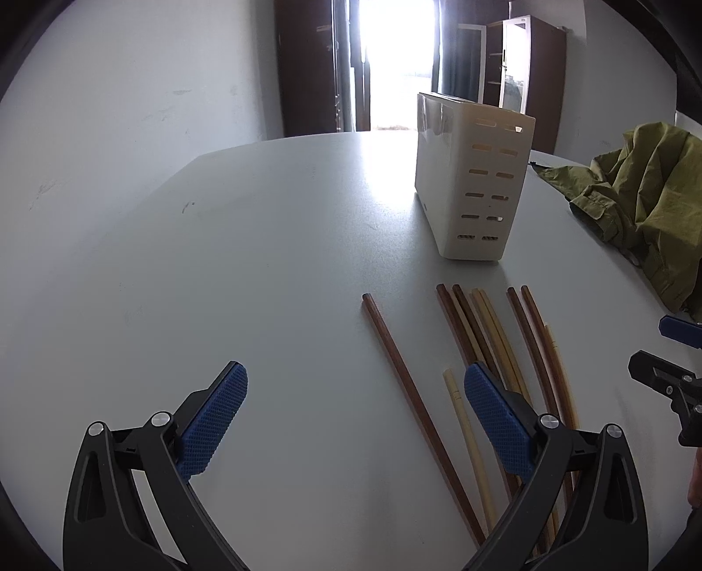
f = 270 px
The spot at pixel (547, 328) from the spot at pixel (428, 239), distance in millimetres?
around 167 mm

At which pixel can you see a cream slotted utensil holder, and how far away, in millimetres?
(470, 176), 205 mm

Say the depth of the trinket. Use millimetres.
not visible

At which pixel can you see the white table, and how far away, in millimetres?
(241, 264), 282 mm

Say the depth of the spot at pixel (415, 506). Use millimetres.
around 117 mm

